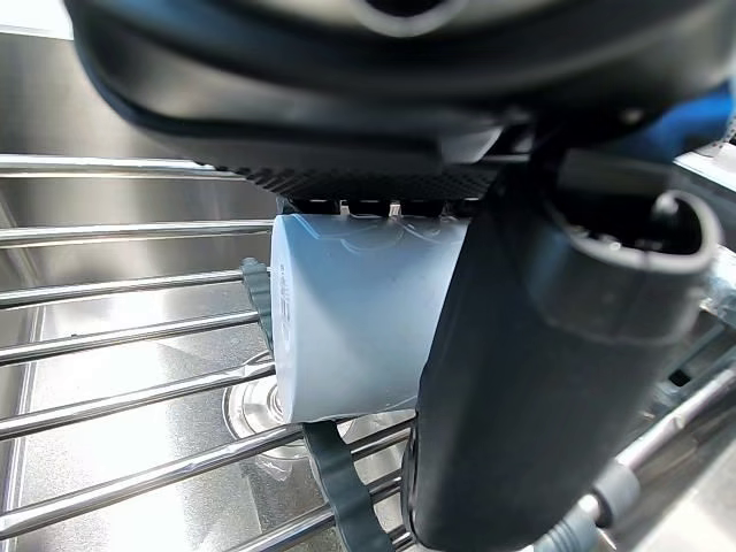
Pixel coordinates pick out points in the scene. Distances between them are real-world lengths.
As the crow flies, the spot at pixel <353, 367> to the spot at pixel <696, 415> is seventeen centimetres.
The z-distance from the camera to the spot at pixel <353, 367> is eight centimetres.
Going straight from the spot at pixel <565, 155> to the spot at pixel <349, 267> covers five centimetres.
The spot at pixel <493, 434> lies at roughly six centimetres from the camera.
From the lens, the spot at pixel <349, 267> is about eight centimetres away.
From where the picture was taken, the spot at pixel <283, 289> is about nine centimetres away.
